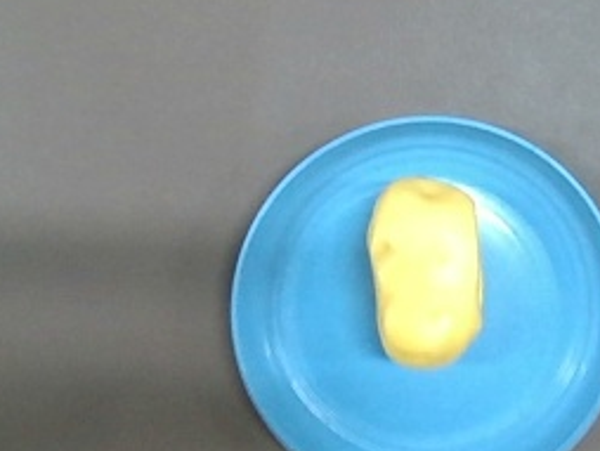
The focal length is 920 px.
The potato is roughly 5 cm across.
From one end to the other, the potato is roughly 9 cm.
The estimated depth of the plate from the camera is 47 cm.
